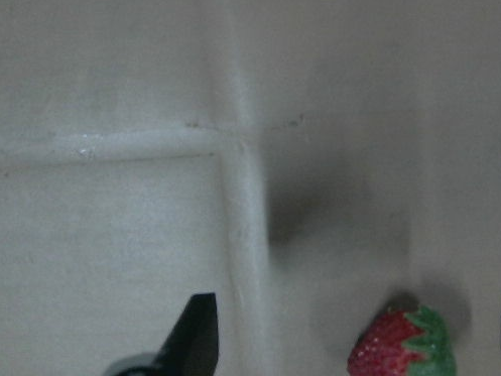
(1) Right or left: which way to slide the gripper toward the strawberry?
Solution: right
